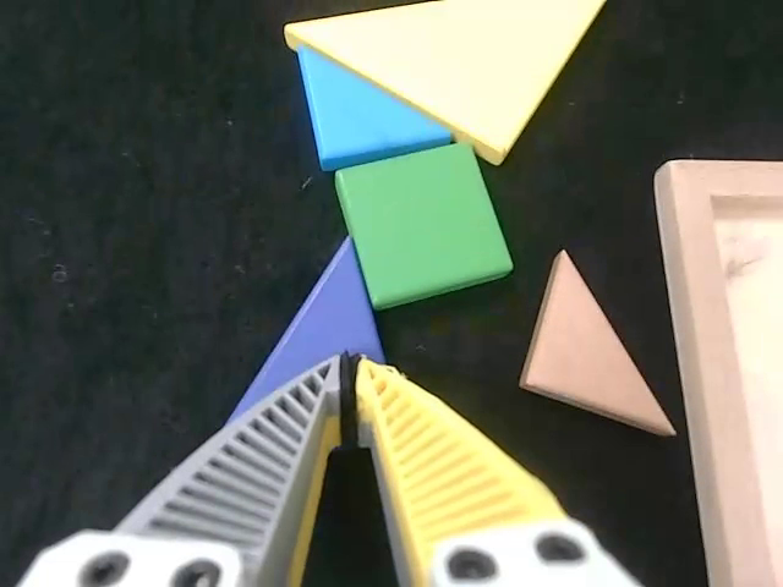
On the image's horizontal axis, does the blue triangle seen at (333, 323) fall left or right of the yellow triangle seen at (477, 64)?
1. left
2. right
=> 1. left
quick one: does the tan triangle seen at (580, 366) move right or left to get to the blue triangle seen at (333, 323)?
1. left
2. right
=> 1. left
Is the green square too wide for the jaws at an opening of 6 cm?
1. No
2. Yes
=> 1. No
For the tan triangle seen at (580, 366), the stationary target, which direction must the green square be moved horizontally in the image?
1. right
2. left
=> 1. right
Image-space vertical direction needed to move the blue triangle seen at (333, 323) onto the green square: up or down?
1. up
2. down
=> 1. up
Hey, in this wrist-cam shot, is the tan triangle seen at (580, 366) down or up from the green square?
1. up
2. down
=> 2. down
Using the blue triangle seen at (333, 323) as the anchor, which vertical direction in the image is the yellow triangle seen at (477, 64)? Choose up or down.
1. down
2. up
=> 2. up
